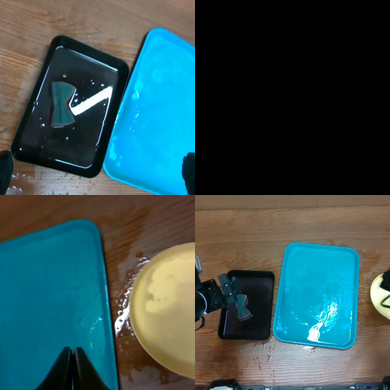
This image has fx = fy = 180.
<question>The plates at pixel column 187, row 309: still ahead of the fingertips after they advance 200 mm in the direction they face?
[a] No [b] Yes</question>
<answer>[a] No</answer>
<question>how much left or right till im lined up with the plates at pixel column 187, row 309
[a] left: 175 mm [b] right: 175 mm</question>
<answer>[b] right: 175 mm</answer>
